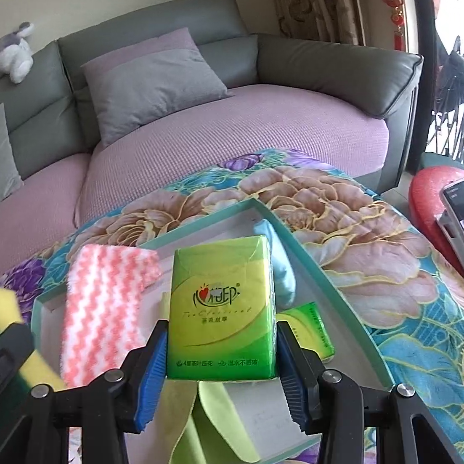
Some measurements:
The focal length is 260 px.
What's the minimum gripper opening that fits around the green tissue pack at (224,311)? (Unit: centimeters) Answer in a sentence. A gripper closing on the green tissue pack at (224,311) needs an opening of about 4.6cm.
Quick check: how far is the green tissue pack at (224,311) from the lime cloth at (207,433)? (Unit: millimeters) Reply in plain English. Straight-line distance, the green tissue pack at (224,311) to the lime cloth at (207,433): 114mm.
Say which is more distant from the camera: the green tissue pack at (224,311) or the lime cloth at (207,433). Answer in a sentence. Of the green tissue pack at (224,311) and the lime cloth at (207,433), the one sitting further away is the lime cloth.
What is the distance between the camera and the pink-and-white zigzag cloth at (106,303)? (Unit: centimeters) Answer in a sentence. Seen from the camera, the pink-and-white zigzag cloth at (106,303) lies at a depth of 22.1cm.
